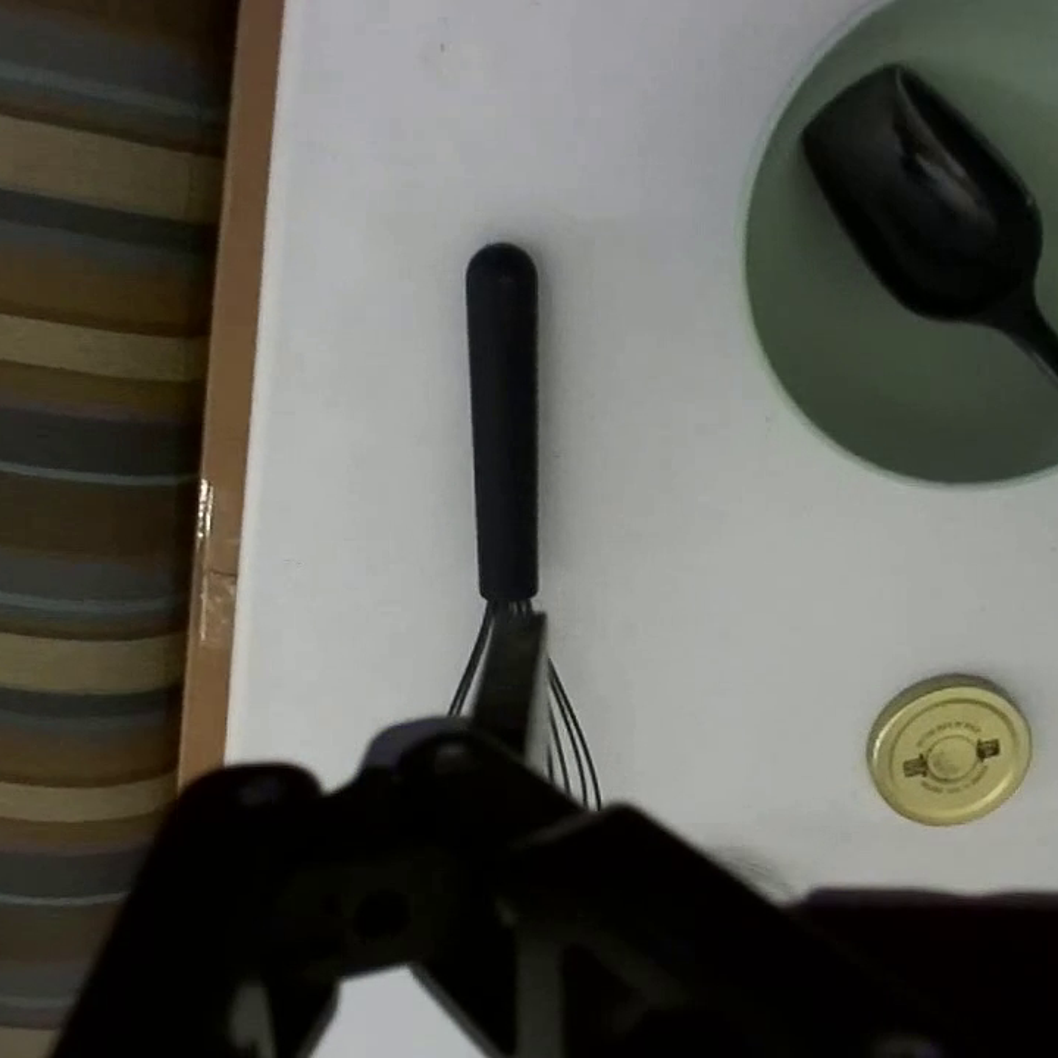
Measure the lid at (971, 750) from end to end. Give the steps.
Real size: about 6.7 cm
Opposite edges: (870, 750), (1030, 750)
Size in the image = 1030 - 870 = 160 px
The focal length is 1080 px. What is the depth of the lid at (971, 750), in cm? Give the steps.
Distance = focal length * real size / size in the image = 1080 * 6.7 / 160 = 45.2 cm
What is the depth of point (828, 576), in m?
0.42
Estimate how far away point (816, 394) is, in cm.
33.5
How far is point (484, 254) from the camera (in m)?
0.36
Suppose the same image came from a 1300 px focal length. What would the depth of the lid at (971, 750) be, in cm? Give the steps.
Distance = focal length * real size / size in the image = 1300 * 6.7 / 160 = 54.4 cm
